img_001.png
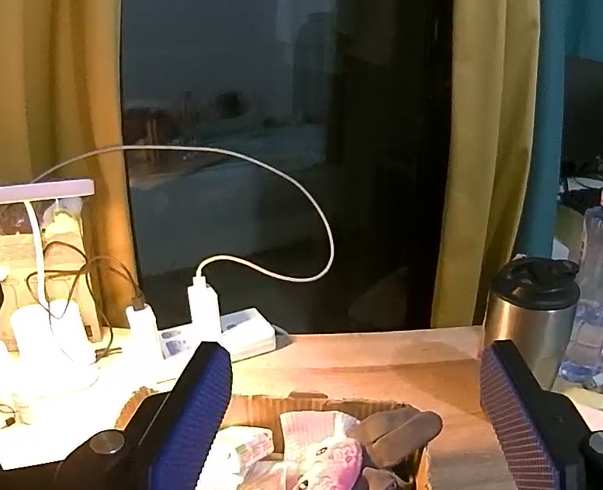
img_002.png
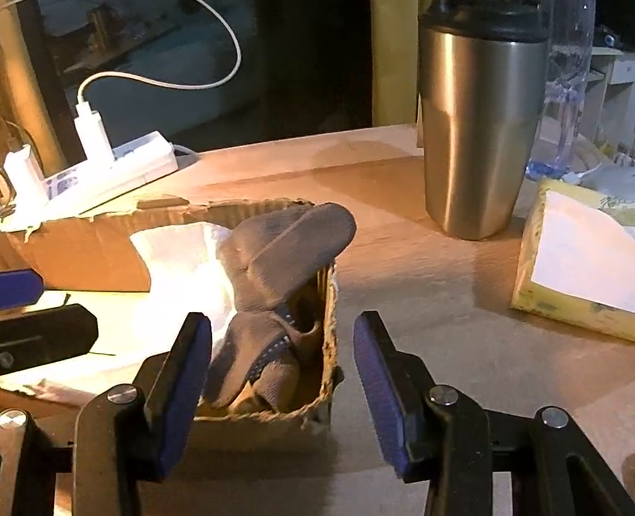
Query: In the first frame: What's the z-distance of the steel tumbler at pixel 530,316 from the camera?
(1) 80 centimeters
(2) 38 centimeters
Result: (2) 38 centimeters
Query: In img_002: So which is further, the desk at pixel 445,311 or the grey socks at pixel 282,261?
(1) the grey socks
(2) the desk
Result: (2) the desk
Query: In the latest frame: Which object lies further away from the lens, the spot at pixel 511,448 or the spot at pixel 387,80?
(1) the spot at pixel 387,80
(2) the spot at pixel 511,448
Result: (1) the spot at pixel 387,80
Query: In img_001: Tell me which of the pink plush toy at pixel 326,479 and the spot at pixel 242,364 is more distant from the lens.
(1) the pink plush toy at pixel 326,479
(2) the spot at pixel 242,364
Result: (2) the spot at pixel 242,364
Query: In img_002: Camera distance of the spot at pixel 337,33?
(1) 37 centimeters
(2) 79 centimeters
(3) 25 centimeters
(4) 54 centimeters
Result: (2) 79 centimeters
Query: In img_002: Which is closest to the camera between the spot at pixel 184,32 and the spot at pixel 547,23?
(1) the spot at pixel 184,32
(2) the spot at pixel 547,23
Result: (2) the spot at pixel 547,23
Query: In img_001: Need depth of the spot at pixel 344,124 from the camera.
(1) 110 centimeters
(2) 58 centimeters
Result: (1) 110 centimeters
